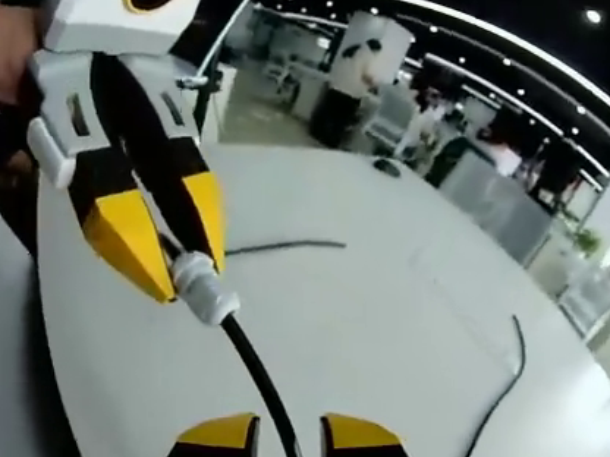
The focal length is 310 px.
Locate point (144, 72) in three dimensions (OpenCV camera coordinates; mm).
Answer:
(-83, -87, 136)

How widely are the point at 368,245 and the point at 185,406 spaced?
41.8cm

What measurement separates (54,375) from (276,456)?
0.21 metres

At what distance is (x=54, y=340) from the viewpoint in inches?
7.91

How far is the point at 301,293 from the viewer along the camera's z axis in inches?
15.17

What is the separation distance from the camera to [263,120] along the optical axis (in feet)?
11.77

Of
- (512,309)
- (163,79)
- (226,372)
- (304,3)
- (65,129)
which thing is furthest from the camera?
(304,3)

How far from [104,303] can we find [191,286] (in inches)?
8.60

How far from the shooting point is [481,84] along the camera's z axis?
448.0 cm

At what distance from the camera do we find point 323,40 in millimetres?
4889

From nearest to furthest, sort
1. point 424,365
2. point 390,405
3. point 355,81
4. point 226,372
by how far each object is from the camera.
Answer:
1. point 226,372
2. point 390,405
3. point 424,365
4. point 355,81

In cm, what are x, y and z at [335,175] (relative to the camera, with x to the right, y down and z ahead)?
(7.7, -13.7, 78.1)

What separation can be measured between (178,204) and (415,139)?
3.27 m

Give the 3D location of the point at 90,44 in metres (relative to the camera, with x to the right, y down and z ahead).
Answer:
(-0.097, -0.092, 0.101)

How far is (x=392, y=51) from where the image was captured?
14.785ft

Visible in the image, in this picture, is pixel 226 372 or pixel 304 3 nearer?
pixel 226 372

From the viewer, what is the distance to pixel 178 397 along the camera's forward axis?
0.22 metres

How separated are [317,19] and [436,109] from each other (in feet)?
10.72

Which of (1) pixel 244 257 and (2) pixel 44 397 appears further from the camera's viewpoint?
(1) pixel 244 257

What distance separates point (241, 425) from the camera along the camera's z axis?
0.08 metres

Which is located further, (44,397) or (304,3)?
(304,3)

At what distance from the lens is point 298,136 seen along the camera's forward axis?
3.55 meters

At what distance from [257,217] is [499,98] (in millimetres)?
5726
